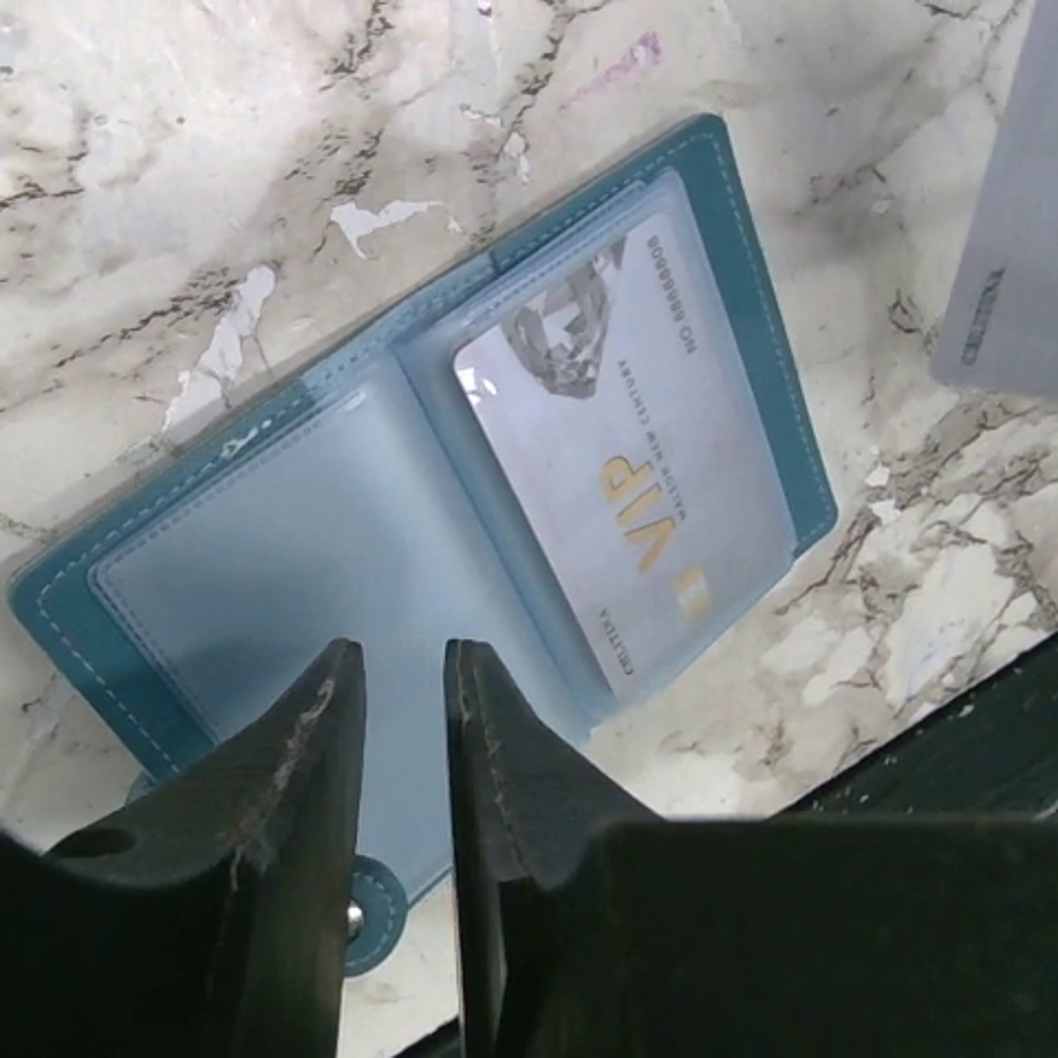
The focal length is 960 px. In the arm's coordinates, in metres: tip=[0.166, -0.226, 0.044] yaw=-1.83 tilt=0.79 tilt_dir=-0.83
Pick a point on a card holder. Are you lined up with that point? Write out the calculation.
Card holder: at (353, 519)
Spot straight below the gripper: (345, 615)
Offset right in the picture ≈ 0.001 m
Offset up in the picture ≈ 0.018 m
Picture right, in the arm's axes = (cos(yaw), sin(yaw)) = (cos(-1.83), sin(-1.83)) = (-0.256, -0.967)
Picture up, in the arm's axes = (-sin(yaw), cos(yaw)) = (0.967, -0.256)
Move = offset right × picture right + offset up × picture up = 0.001 × (-0.256, -0.967) + 0.018 × (0.967, -0.256) = (0.017, -0.006) m
New position = tip + move = (0.166, -0.226) + (0.017, -0.006) = (0.183, -0.232) m
Length of the move = √(0.017² + (-0.006)²) = 0.018 m
Lined up (within 0.02 m)? 0.018 < 0.02, so yes
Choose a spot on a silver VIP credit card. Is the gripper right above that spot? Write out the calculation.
Silver VIP credit card: at (607, 391)
Spot straight below the gripper: (345, 615)
Offset right in the picture ≈ 0.052 m
Offset up in the picture ≈ 0.039 m
Picture right, in the arm's axes = (cos(yaw), sin(yaw)) = (cos(-1.83), sin(-1.83)) = (-0.256, -0.967)
Picture up, in the arm's axes = (-sin(yaw), cos(yaw)) = (0.967, -0.256)
Move = offset right × picture right + offset up × picture up = 0.052 × (-0.256, -0.967) + 0.039 × (0.967, -0.256) = (0.024, -0.060) m
New position = tip + move = (0.166, -0.226) + (0.024, -0.060) = (0.190, -0.286) m
Length of the move = √(0.024² + (-0.060)²) = 0.065 m
Lined up (within 0.02 m)? 0.065 ≥ 0.02, so no
